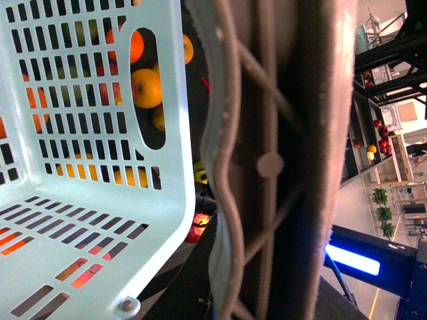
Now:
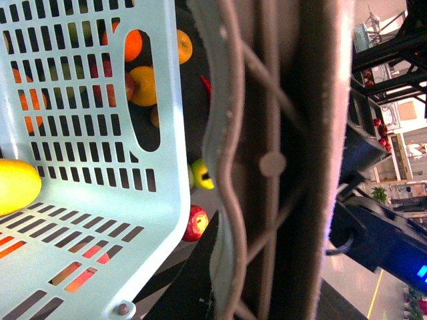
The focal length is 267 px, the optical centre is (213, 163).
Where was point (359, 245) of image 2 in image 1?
moved
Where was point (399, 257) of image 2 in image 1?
moved
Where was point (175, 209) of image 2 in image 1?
[179, 208]
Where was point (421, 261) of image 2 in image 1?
moved
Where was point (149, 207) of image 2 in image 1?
[153, 207]
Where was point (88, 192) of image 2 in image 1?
[92, 192]
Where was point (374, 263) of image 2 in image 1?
moved
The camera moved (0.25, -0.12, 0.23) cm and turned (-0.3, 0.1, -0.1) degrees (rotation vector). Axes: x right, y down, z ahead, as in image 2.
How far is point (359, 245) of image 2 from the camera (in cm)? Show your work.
Match in image 1: it moved, so can't triangulate
Depth: about 25.5 cm
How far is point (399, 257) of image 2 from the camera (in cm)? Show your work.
Match in image 1: it moved, so can't triangulate
Depth: about 24.4 cm
